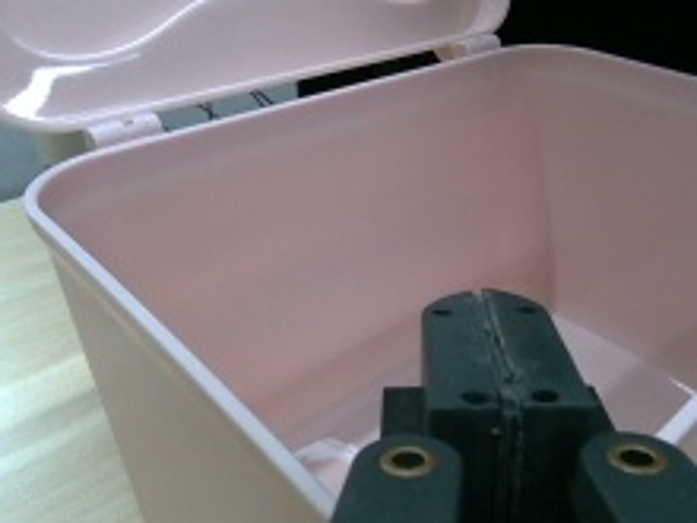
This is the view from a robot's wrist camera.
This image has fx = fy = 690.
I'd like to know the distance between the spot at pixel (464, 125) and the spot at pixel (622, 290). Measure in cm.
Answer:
10 cm.
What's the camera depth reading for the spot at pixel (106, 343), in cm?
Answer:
17 cm.
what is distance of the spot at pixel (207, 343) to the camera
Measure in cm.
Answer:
24 cm.
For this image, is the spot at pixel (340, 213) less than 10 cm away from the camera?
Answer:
Nope.
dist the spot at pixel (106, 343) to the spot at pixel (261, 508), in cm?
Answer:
8 cm.
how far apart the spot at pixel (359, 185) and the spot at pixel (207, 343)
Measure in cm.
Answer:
8 cm.
